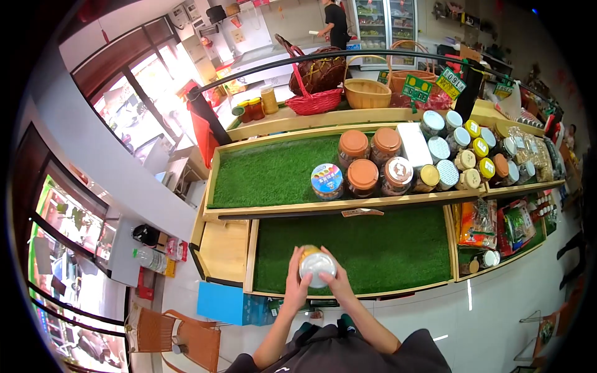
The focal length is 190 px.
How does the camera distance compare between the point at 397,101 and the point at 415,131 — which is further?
the point at 397,101

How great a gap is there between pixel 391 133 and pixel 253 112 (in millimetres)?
772

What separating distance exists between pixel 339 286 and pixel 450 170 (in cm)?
54.4

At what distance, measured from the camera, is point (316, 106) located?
75.7cm

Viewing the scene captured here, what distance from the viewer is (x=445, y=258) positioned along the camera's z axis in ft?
2.722

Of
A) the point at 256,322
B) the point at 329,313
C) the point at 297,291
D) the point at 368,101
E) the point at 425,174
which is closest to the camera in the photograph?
the point at 297,291

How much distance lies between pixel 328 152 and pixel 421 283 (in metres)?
0.835

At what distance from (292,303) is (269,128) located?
0.744 meters

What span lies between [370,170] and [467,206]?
0.797 metres

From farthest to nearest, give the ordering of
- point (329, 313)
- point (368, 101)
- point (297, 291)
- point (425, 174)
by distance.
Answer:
point (329, 313) > point (368, 101) > point (425, 174) > point (297, 291)

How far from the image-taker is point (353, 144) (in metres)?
0.610

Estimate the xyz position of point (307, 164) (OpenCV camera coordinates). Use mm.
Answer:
(12, -123, 755)

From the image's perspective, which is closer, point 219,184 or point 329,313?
point 219,184

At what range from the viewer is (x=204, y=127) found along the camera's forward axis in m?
0.684

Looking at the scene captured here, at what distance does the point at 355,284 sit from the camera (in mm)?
877

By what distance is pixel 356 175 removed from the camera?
22.44 inches

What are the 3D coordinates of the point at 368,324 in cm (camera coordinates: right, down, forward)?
(16.1, 32.8, 38.5)

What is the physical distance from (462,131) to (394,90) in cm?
42.9

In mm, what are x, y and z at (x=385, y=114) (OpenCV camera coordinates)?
(365, -371, 760)

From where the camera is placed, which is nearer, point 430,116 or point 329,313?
point 430,116

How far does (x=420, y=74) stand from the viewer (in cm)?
76.5

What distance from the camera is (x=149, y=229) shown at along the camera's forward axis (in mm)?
1544

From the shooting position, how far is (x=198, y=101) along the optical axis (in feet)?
2.118
